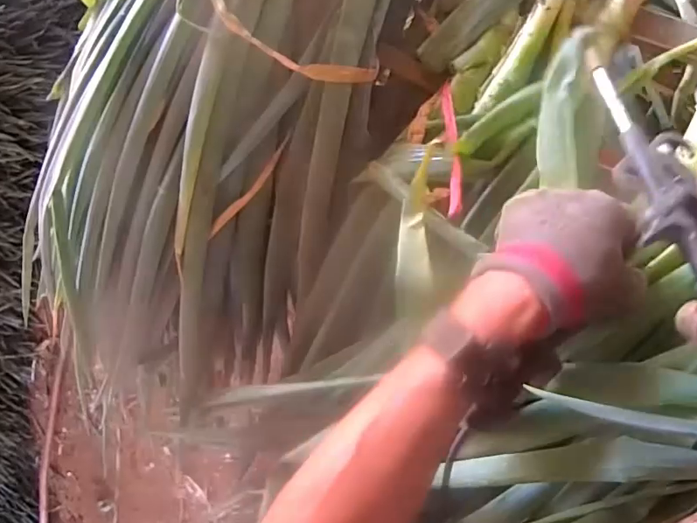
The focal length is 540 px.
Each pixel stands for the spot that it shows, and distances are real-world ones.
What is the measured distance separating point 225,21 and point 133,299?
0.27m

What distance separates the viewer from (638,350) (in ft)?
1.18

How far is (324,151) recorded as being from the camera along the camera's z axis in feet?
1.53

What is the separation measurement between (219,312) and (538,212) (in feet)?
1.09

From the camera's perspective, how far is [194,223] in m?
0.47

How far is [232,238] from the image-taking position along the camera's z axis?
491mm

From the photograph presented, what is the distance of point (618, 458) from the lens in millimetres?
280

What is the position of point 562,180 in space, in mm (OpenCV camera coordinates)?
(158, -61, 374)

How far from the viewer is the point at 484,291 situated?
0.28 metres

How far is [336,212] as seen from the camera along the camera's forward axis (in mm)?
483

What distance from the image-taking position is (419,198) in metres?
0.40

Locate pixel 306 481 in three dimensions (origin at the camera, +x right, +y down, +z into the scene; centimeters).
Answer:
(-2.9, 12.0, 27.9)

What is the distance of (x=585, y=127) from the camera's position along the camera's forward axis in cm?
41.7

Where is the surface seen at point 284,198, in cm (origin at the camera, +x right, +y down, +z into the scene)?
(-5.9, -5.5, 48.1)

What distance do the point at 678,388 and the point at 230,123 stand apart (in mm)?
405
